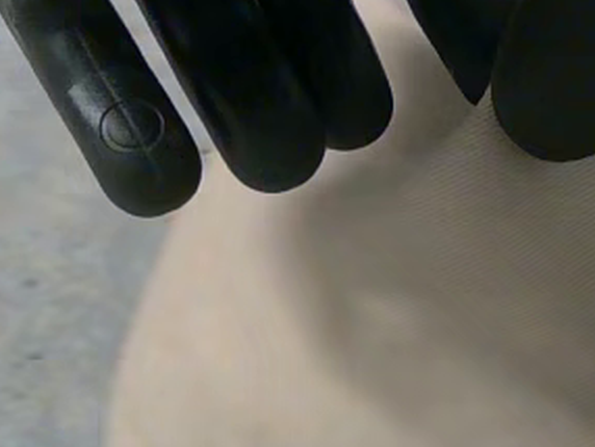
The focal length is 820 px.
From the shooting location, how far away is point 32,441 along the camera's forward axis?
1.320 ft

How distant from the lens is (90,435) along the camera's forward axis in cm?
40.4

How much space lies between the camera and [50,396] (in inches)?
16.01

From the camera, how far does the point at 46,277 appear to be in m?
0.416

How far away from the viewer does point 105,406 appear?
1.332 ft
